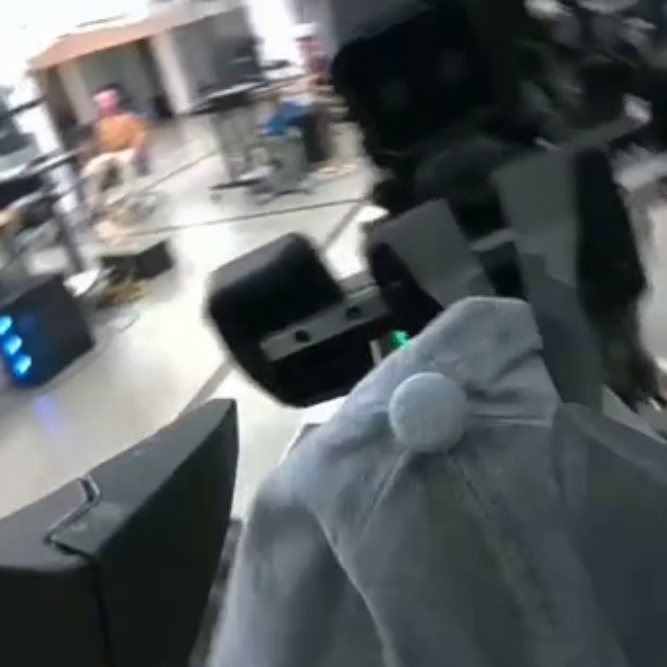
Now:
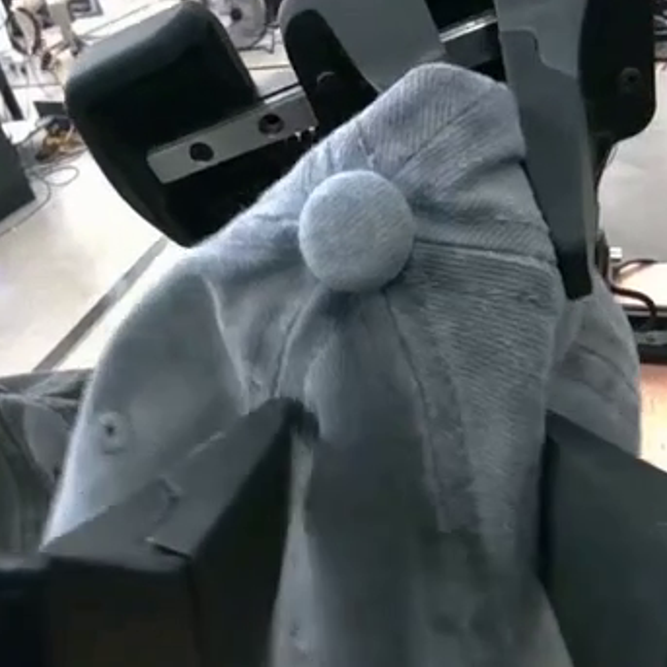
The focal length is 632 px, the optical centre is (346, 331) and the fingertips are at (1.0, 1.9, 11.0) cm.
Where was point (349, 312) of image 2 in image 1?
[428, 466]
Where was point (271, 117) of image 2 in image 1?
[354, 309]
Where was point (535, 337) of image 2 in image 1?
[563, 474]
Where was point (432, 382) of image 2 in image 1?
[495, 510]
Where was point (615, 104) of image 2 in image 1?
[611, 283]
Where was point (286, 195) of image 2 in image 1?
[376, 388]
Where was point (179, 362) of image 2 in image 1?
[299, 520]
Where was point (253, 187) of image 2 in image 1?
[344, 366]
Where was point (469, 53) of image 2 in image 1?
[495, 259]
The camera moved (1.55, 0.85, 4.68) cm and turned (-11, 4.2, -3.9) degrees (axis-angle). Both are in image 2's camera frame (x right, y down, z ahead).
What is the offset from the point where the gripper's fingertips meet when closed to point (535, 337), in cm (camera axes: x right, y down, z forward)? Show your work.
Match in image 1: (563, 474)
Lens distortion: too large to triangulate
Depth: about 9.3 cm
Right of the camera = (x - centre x) * depth / focal length = (535 - 346) * 9.3 / 632 = 2.8 cm
Down from the camera = (y - centre y) * depth / focal length = (337 - 331) * 9.3 / 632 = 0.1 cm
From the fingertips = (right, down, depth) - fingertips = (2.8, 0.1, 9.3) - (1.0, 1.9, 11.0) = (1.8, -1.8, -1.7) cm
Between the fingers? no
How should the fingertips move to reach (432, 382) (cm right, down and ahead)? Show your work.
Match in image 1: (495, 510)
Lens distortion: small
With the camera's turn undone = (495, 510) rotated by (11, -4.2, 3.9) degrees = (435, 390)
Disparity in y = 390 - 382 = 8 px, too small to triangulate
Depth: about 9.1 cm
Right of the camera = (x - centre x) * depth / focal length = (432 - 346) * 9.1 / 632 = 1.2 cm
Down from the camera = (y - centre y) * depth / focal length = (382 - 331) * 9.1 / 632 = 0.7 cm
From the fingertips = (right, down, depth) - fingertips = (1.2, 0.7, 9.1) - (1.0, 1.9, 11.0) = (0.2, -1.2, -1.9) cm
Between the fingers? maybe
